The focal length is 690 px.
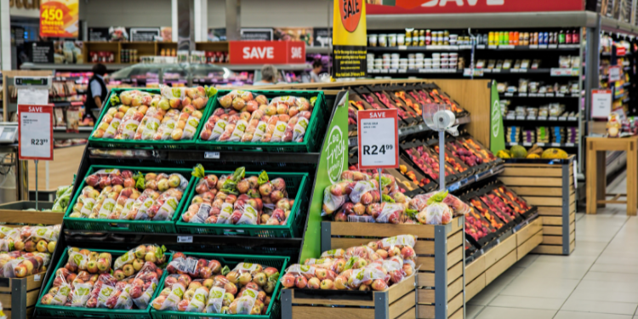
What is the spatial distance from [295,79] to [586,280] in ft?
31.6

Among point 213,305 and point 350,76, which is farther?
point 350,76

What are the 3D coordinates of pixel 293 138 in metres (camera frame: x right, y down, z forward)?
(-0.13, -0.11, 3.67)

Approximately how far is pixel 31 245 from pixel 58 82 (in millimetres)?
7341

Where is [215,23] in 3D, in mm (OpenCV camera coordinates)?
(-3354, -4417, 22516)

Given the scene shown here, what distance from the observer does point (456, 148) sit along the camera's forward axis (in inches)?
246

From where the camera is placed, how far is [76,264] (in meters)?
3.60

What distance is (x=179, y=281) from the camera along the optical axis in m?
3.38

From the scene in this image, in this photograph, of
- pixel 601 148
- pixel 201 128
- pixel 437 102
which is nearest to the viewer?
pixel 201 128

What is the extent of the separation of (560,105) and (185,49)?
584 cm

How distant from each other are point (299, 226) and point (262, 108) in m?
0.78

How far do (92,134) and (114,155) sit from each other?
179mm

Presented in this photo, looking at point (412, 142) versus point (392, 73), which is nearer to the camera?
point (412, 142)

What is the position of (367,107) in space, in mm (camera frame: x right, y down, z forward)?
(374, -403, 5395)

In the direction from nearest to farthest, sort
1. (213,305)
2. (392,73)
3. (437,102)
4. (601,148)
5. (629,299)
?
(213,305) < (629,299) < (437,102) < (601,148) < (392,73)

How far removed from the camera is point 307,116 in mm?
3795

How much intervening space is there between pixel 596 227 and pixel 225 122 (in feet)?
18.5

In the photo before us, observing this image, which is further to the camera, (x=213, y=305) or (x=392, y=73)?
(x=392, y=73)

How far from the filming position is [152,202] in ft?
12.1

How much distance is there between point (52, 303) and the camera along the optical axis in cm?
347

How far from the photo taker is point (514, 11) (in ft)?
30.8

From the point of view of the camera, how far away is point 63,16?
14.4 m

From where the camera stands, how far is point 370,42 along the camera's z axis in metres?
10.3
